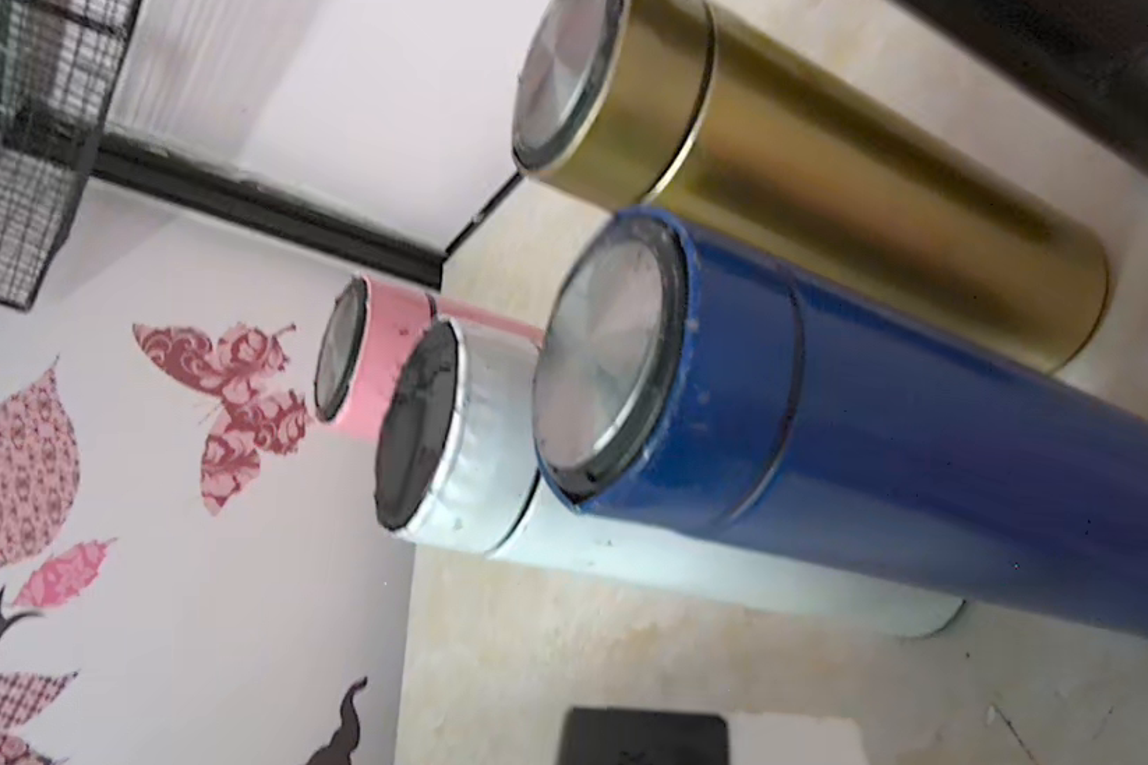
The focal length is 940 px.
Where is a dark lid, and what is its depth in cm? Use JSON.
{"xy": [426, 390], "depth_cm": 27.8}
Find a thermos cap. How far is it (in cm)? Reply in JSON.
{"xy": [611, 344], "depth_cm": 19.6}
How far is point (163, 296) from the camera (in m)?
0.87
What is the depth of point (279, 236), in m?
0.93
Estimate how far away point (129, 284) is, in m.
0.85
